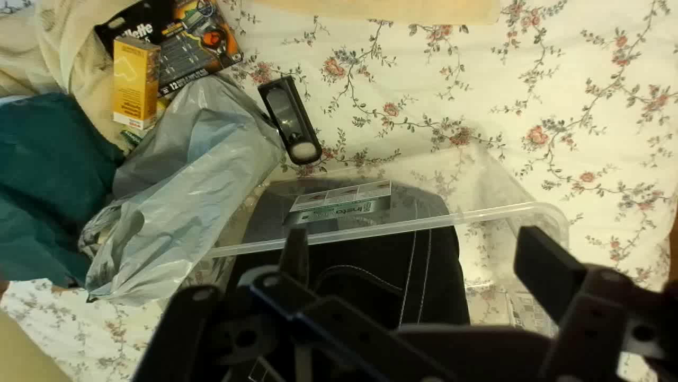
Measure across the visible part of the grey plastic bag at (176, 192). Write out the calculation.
True size ≈ 36.1 cm
Edges: (93, 298), (250, 99)
Size in pixels = √((250 - 93)² + (298 - 99)²) = 253 px
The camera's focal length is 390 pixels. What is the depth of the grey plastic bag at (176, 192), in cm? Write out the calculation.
Distance = focal length · true size / size in pixels = 390 · 36.1 / 253 = 55.6 cm
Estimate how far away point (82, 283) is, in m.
0.584
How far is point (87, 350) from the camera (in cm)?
100.4
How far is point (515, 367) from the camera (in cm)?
8.4
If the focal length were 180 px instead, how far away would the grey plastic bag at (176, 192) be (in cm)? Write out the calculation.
Distance = focal length · true size / size in pixels = 180 · 36.1 / 253 = 25.7 cm
